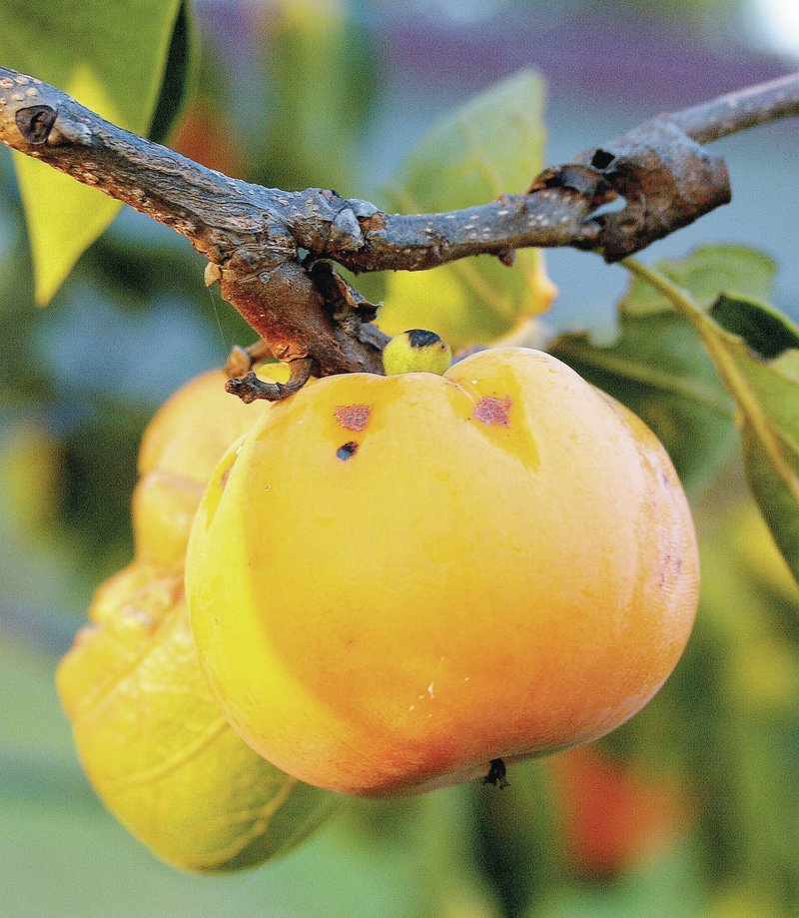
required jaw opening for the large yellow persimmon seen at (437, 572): 7.3 cm
